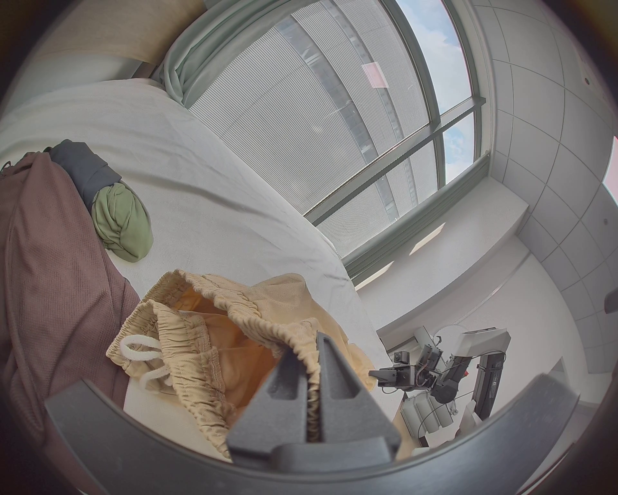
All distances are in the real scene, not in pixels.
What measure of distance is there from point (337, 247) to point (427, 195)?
1327mm

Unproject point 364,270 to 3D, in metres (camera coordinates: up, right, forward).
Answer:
(-0.309, 0.734, 2.130)

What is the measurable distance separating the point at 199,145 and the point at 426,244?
7.971 ft

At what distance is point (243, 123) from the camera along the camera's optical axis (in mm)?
903

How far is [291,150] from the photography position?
3.742 ft

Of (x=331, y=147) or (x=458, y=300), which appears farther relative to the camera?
(x=458, y=300)

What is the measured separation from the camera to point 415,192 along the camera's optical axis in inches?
65.41

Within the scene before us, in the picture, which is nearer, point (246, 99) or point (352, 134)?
point (246, 99)

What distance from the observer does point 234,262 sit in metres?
0.382

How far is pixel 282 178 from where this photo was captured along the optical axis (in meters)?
1.279

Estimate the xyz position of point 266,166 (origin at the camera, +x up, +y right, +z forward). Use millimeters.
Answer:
(611, -319, 1164)

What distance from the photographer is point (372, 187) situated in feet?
4.788

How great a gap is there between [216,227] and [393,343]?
2755 mm

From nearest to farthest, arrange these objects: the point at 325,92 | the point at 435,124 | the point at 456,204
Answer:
the point at 325,92, the point at 435,124, the point at 456,204

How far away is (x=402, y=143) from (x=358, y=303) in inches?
58.11

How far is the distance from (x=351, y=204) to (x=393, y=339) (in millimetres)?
2102

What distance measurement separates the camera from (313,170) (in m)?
1.315

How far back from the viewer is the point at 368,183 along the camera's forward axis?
1389 mm

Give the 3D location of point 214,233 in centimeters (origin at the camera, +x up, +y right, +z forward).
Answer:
(3.5, -23.0, 37.7)

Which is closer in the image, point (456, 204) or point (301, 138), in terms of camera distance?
point (301, 138)

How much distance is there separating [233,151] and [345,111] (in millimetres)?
870

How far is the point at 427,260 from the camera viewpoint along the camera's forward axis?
1811mm

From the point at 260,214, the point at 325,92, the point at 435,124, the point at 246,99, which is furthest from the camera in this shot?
the point at 435,124
